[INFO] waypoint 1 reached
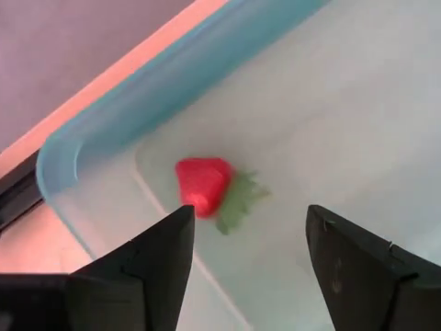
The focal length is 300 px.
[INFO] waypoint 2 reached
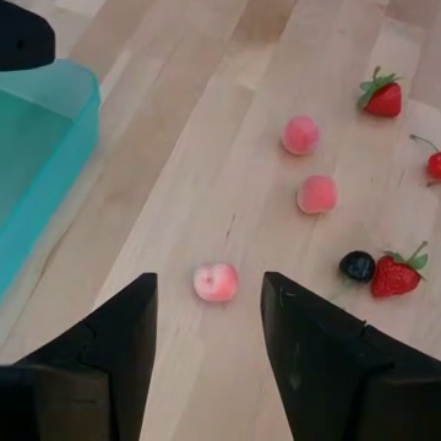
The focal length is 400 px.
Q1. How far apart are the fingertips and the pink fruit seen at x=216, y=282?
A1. About 18.6 centimetres

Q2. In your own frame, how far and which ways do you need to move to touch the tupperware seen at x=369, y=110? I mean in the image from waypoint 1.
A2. Right 7.0 centimetres, up 3.0 centimetres, forward 6.9 centimetres

